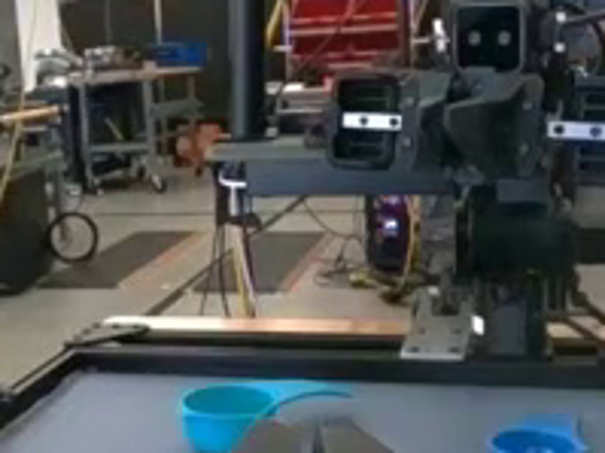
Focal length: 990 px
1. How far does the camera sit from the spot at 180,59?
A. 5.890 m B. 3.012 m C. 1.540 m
A. 5.890 m
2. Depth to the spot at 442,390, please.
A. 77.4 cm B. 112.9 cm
A. 77.4 cm
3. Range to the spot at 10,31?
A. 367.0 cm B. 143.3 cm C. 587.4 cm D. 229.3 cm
C. 587.4 cm
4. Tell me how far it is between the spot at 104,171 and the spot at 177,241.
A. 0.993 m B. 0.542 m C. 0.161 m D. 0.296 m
A. 0.993 m
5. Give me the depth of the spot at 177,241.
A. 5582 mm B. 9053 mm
A. 5582 mm
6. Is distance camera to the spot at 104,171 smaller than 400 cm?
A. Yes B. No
B. No
